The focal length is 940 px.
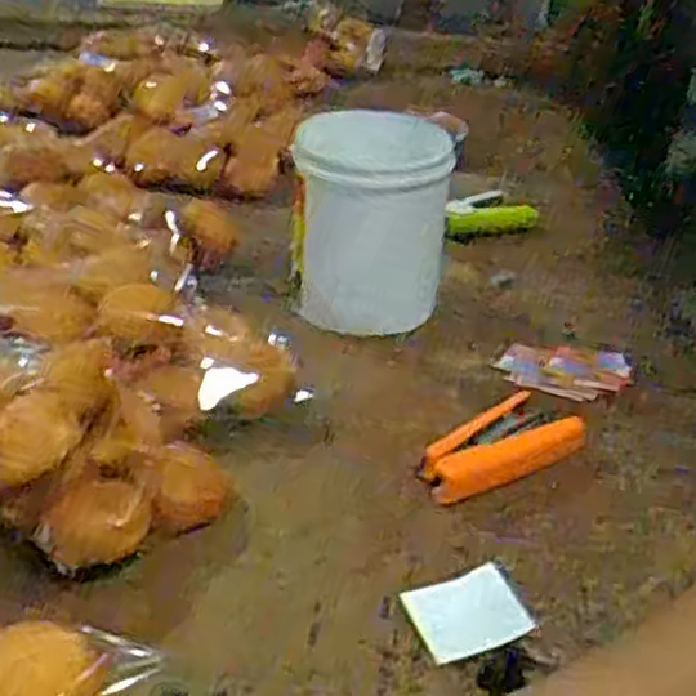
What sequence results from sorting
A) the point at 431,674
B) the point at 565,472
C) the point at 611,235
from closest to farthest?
the point at 431,674 < the point at 565,472 < the point at 611,235

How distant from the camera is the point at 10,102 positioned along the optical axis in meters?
0.94

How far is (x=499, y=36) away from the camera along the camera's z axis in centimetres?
123.5

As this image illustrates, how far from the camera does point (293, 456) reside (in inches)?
20.99

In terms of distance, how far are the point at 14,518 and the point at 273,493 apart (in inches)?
5.01

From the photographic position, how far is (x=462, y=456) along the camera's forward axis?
517 mm

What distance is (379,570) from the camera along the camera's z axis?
474mm

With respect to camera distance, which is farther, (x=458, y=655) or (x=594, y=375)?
(x=594, y=375)

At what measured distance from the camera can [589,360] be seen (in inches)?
25.39

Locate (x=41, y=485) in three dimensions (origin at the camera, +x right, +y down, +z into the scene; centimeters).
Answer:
(-14.4, 6.3, 46.3)

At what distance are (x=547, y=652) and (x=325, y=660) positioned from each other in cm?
10.0

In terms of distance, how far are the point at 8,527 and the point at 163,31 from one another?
0.98 meters

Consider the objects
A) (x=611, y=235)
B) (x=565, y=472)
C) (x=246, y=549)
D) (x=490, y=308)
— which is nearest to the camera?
(x=246, y=549)

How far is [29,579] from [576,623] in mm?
247

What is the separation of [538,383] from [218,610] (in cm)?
27.0

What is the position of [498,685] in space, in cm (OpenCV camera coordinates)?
(6.6, 14.4, 42.9)

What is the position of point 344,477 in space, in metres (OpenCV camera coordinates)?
(-0.001, 0.069, 0.527)

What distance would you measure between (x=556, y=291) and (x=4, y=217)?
0.42 meters

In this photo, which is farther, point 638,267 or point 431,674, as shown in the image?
point 638,267

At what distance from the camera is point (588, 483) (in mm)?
541

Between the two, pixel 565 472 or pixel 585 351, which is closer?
pixel 565 472

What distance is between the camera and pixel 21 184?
739mm

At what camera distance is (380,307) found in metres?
0.65
